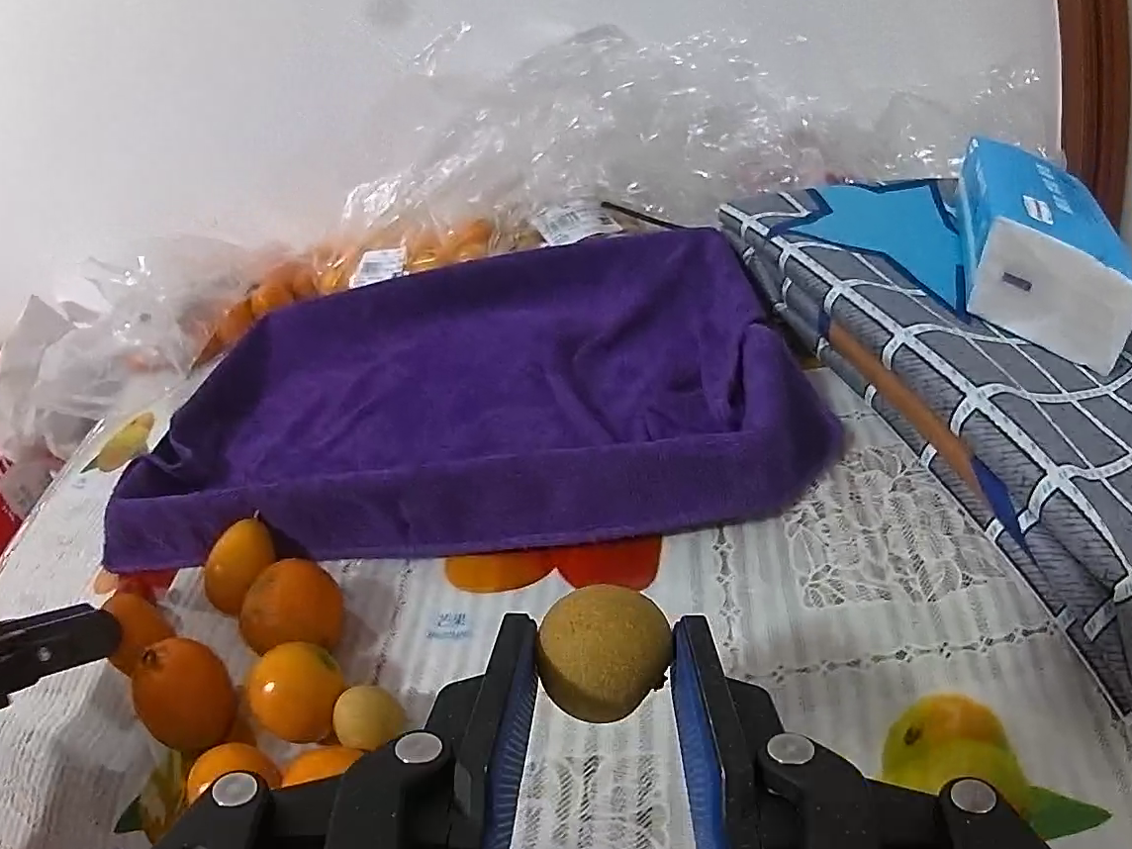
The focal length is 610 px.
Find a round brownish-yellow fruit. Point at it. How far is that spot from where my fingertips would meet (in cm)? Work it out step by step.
Where the fingertips would meet: pixel (609, 647), depth ≈ 12.9 cm
Round brownish-yellow fruit: pixel (604, 652), depth ≈ 10.7 cm
Forward = object depth − fingertip depth = 10.7 − 12.9 = -2.2 cm
Right of the fingertips ≈ -0.1 cm
Down from the fingertips ≈ -0.5 cm
Straight-line distance = √(forward² + right² + down²) = √((-2.2)² + (-0.1)² + (-0.5)²) = 2.3 cm
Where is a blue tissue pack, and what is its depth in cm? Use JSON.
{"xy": [1049, 251], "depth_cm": 20.3}
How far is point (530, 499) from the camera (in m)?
0.214
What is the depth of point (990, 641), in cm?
16.2
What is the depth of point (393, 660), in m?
0.201
